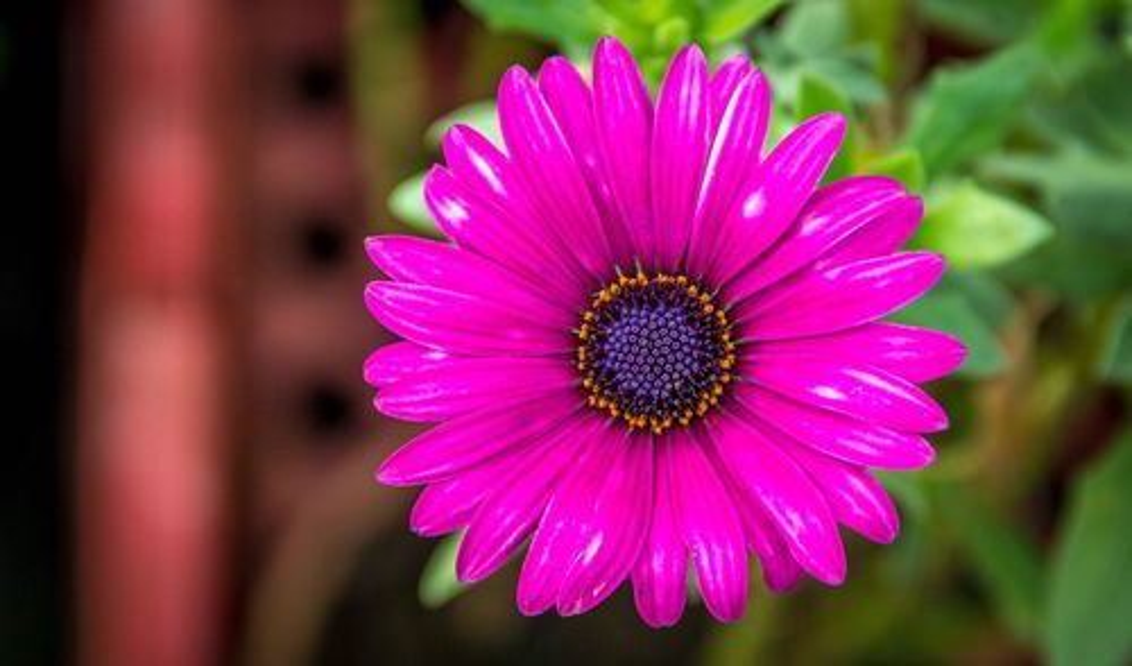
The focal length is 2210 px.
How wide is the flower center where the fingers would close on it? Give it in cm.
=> 1.7 cm
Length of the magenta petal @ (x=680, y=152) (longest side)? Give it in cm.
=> 2.2 cm
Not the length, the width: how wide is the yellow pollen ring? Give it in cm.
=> 1.7 cm
